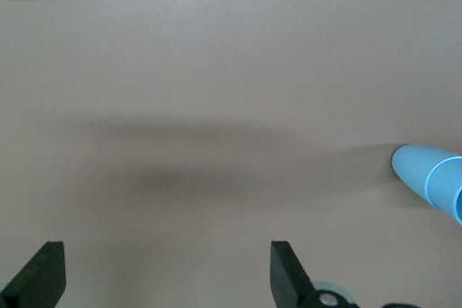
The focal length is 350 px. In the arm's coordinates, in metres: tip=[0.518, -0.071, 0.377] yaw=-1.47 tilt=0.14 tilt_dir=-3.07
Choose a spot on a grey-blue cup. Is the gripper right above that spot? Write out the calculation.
Grey-blue cup: pixel (441, 175)
Spot straight below the gripper: (184, 100)
Offset right in the picture ≈ 0.332 m
Offset up in the picture ≈ -0.084 m
Picture right, in the arm's axes = (cos(yaw), sin(yaw)) = (cos(-1.47), sin(-1.47)) = (0.101, -0.995)
Picture up, in the arm's axes = (-sin(yaw), cos(yaw)) = (0.995, 0.101)
Move = offset right × picture right + offset up × picture up = 0.332 × (0.101, -0.995) + (-0.084) × (0.995, 0.101) = (-0.050, -0.339) m
New position = tip + move = (0.518, -0.071) + (-0.050, -0.339) = (0.468, -0.410) m
Distance to move = √((-0.050)² + (-0.339)²) = 0.343 m
Lined up (within 0.02 m)? 0.343 ≥ 0.02, so no
